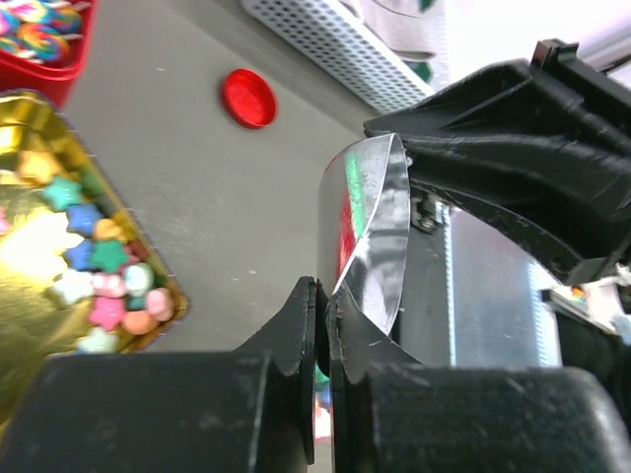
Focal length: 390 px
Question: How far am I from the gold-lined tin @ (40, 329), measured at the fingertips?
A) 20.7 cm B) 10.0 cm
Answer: A)

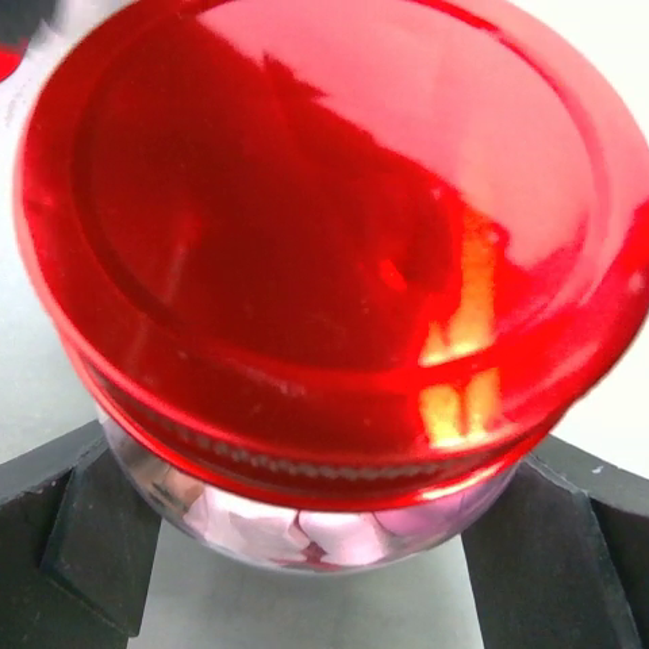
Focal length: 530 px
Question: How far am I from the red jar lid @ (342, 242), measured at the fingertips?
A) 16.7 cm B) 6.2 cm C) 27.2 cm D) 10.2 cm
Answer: D)

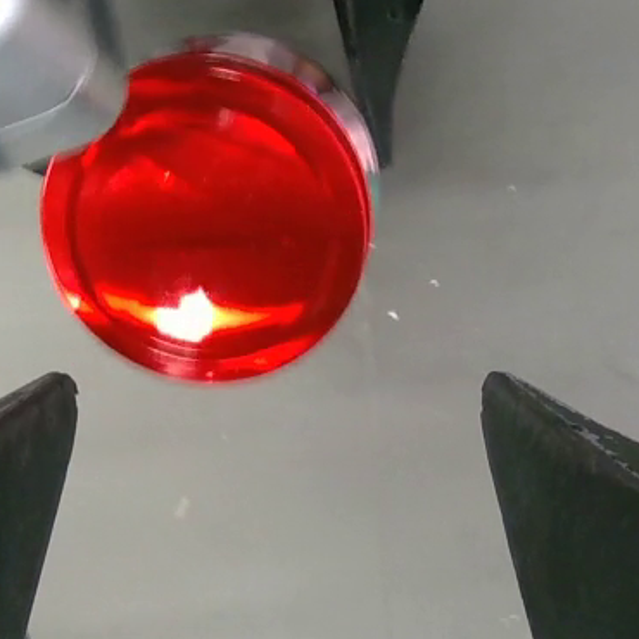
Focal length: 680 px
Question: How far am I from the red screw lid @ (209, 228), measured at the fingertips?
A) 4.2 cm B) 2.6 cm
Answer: A)

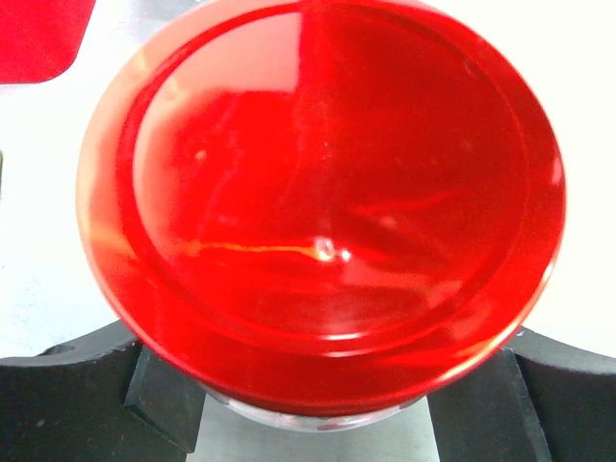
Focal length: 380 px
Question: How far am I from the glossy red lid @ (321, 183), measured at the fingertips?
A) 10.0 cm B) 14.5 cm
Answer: A)

